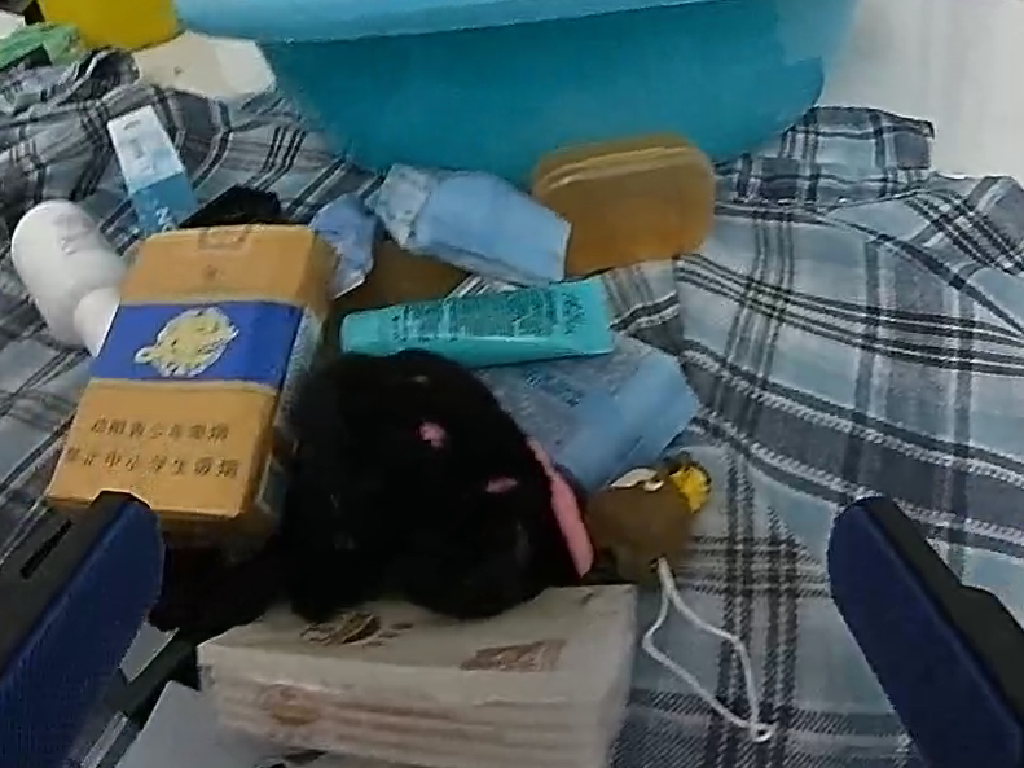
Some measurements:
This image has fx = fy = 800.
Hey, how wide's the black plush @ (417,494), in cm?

5.4 cm.

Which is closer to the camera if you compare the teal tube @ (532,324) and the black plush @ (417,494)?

The black plush.

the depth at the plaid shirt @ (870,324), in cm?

22.9 cm.

